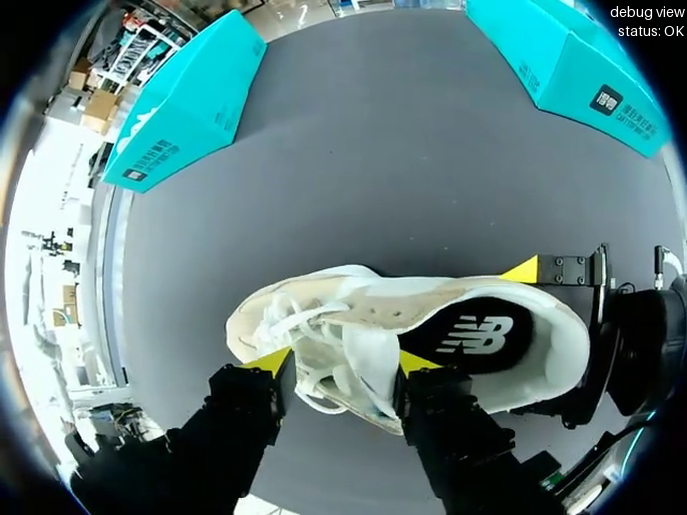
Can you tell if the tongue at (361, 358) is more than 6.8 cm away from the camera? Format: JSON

{"value": true}

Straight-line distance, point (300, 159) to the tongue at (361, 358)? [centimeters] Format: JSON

{"value_cm": 22.6}

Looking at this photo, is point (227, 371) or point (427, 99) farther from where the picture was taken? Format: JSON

{"value": "point (427, 99)"}

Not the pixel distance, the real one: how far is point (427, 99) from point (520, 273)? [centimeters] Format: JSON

{"value_cm": 21.1}

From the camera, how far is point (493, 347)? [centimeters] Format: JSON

{"value_cm": 13.5}

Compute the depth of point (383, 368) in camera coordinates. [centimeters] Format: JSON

{"value_cm": 9.4}

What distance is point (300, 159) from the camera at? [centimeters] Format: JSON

{"value_cm": 24.2}

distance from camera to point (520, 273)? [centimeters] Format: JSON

{"value_cm": 12.9}

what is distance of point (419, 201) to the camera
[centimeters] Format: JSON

{"value_cm": 19.8}

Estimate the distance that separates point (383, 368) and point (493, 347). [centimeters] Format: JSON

{"value_cm": 10.4}

